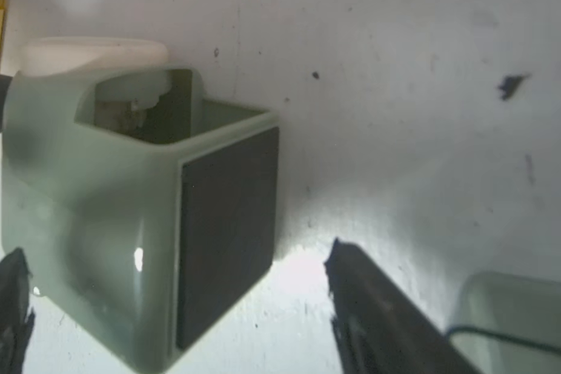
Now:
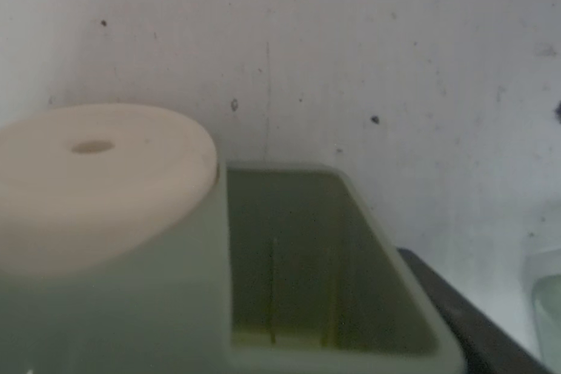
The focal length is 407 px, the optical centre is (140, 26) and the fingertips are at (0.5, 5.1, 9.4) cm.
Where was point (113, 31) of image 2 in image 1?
out of view
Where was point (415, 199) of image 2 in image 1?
[349, 155]
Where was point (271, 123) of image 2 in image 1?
[239, 69]
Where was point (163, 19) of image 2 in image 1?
out of view
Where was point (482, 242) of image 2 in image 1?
[418, 217]
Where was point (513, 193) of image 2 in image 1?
[453, 169]
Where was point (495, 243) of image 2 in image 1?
[432, 221]
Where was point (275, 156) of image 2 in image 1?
[240, 97]
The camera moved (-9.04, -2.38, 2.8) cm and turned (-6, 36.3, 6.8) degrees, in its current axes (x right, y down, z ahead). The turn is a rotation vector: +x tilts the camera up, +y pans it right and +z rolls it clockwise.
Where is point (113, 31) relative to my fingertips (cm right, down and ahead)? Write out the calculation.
In image 1: out of view, so can't triangulate
Depth ≈ 10.9 cm
Right of the camera = (x − centre x) × depth ÷ focal length = (113 − 140) × 10.9 ÷ 407 = -0.7 cm
Down from the camera = (y − centre y) × depth ÷ focal length = (31 − 26) × 10.9 ÷ 407 = 0.1 cm
Offset = (right, down, depth) − fingertips = (-0.7, 0.1, 10.9) − (0.5, 5.1, 9.4) = (-1.2, -5.0, 1.5) cm
Would closing now pinch that exact spot? no
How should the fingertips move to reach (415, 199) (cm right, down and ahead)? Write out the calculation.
In image 1: (349, 155)
Lens distortion: small
With the camera's turn undone = (349, 155) rotated by (6, -36.3, -6.8) degrees = (83, 90)
Shift in x = 83 − 415 = -332 px
Pixels from centre = 83 − 140 = -57 px
Depth = (focal length × move right − pixels from centre × move ahead) ÷ shift = (407 × (-9.04) − (-57) × 2.8) ÷ (-332) = (-3679.28 − (-159.6)) ÷ (-332) = -3519.68 ÷ (-332) = 10.6 cm
Right of the camera ≈ 7.1 cm
Down from the camera ≈ 4.2 cm
Offset = (right, down, depth) − fingertips = (7.1, 4.2, 10.6) − (0.5, 5.1, 9.4) = (6.6, -0.9, 1.2) cm
Would closing now pinch that exact spot? no
